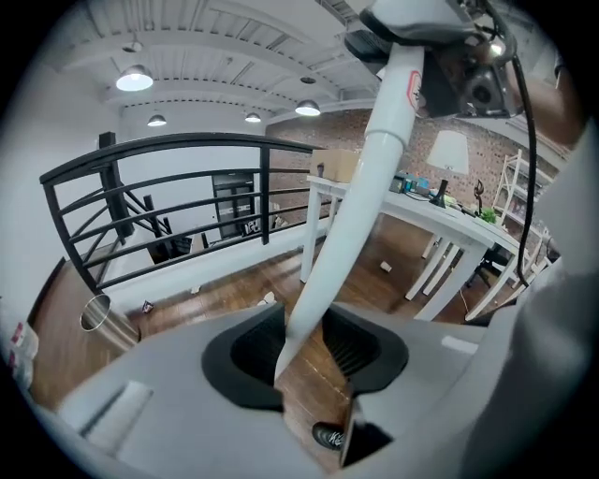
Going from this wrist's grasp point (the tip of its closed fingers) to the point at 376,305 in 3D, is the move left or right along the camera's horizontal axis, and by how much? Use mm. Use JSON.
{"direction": "right", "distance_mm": 556}

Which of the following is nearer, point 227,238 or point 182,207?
point 182,207

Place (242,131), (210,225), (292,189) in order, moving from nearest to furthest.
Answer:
(210,225)
(292,189)
(242,131)

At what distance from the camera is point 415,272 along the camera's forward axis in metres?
1.230

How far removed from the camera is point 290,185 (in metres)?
5.415

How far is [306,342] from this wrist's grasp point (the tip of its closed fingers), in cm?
78.1

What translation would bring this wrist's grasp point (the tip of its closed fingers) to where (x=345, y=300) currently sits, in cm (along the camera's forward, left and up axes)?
(82.6, -32.3, -42.8)

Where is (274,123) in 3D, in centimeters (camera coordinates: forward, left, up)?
(511.8, 109.0, 477.1)

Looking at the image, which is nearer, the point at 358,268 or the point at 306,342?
the point at 306,342

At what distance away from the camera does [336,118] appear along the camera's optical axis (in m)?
3.225

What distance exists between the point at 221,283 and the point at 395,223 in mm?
3029

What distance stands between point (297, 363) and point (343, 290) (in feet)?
2.007

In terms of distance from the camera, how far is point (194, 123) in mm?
3521

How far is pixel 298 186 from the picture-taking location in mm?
5110

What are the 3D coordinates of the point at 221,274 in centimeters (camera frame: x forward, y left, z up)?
(100.3, 61.9, -31.8)

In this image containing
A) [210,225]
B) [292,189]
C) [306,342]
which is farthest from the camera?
[292,189]

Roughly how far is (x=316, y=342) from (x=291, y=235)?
989mm

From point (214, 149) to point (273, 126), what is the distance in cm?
266.0

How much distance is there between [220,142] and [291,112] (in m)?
5.209

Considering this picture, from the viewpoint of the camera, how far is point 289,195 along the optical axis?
5596 mm

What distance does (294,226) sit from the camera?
146.9cm

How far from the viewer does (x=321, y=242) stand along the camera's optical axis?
5.312 feet

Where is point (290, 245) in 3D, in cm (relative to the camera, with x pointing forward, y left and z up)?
(142.5, 9.6, -11.5)

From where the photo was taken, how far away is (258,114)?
4.864 m

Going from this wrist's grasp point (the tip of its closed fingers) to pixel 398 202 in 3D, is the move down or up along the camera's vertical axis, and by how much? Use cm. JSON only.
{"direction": "up", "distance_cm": 16.6}

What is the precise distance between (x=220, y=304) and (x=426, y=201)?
52.64 inches

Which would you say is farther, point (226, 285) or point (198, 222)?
point (198, 222)
